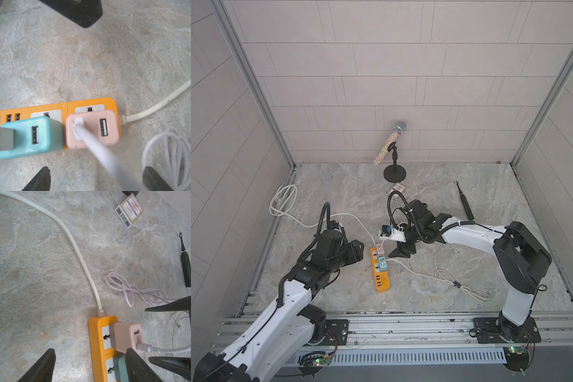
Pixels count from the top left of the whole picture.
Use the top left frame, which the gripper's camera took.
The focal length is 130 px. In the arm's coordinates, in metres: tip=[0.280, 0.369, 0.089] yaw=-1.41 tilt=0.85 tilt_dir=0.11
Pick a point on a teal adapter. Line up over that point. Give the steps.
Teal adapter: at (32, 137)
Going straight down, the gripper lands at: (93, 165)
Error right in the picture ≈ -0.051 m
Error up in the picture ≈ 0.022 m
Picture right, in the arm's axes = (cos(yaw), sin(yaw)) = (cos(-1.41), sin(-1.41)) = (0.160, -0.987)
Picture up, in the arm's axes = (-sin(yaw), cos(yaw)) = (0.987, 0.160)
Move = error right × picture right + error up × picture up = -0.051 × (0.160, -0.987) + 0.022 × (0.987, 0.160) = (0.014, 0.054) m
Goal = tip + move = (0.280, 0.369) + (0.014, 0.054) = (0.294, 0.423) m
Distance to move = √(0.014² + 0.054²) = 0.056 m
Lined up to begin with (within 0.02 m)? 0.056 ≥ 0.02, so no
